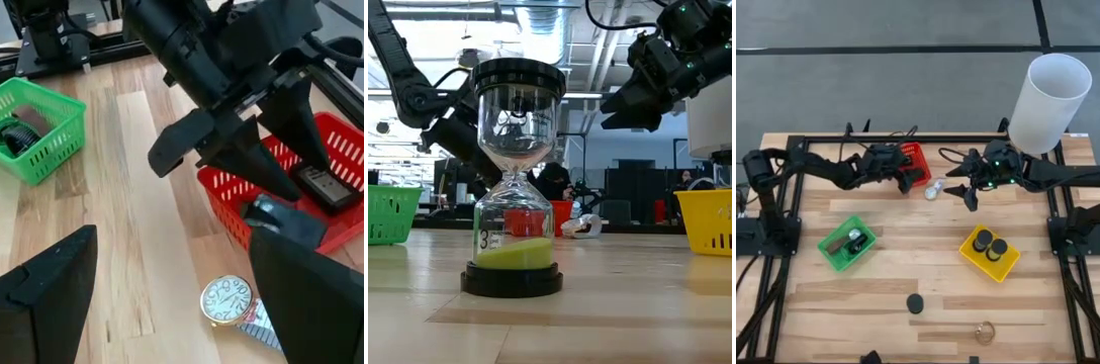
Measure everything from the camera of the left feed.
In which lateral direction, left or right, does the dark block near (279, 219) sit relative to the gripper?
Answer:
right
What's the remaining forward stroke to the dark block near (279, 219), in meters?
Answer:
0.154 m
